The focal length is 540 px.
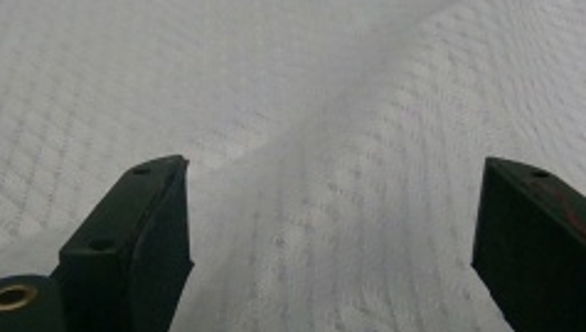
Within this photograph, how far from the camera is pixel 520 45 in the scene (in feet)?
0.527

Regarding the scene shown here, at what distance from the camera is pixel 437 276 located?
4.68 inches

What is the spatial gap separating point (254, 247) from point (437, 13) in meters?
0.089

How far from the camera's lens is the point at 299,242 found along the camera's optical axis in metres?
0.117

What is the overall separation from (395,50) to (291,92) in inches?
1.28

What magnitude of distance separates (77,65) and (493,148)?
0.127 metres

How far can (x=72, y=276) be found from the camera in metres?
0.066

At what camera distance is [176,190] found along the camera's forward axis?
0.298 feet

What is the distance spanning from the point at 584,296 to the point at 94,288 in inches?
2.44

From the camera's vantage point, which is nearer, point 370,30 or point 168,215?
point 168,215

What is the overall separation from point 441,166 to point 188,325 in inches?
2.78

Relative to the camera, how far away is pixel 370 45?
0.167 m

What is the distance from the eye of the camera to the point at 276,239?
0.384 ft

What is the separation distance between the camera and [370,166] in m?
0.127

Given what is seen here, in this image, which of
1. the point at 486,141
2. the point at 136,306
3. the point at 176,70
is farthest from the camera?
the point at 176,70

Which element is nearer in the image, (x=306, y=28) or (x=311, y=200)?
(x=311, y=200)

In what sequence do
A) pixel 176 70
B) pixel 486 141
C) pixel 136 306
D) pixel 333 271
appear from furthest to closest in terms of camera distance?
pixel 176 70 → pixel 486 141 → pixel 333 271 → pixel 136 306

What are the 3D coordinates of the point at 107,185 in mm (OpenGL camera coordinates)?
(-49, -5, -139)

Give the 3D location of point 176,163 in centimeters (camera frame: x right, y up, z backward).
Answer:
(-2.1, 0.0, -9.5)

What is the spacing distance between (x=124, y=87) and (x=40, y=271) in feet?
0.207

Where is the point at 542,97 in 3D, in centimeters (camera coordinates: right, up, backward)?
(7.2, 2.0, -15.5)

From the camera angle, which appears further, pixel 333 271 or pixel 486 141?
pixel 486 141

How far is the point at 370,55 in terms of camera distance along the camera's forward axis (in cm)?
15.9
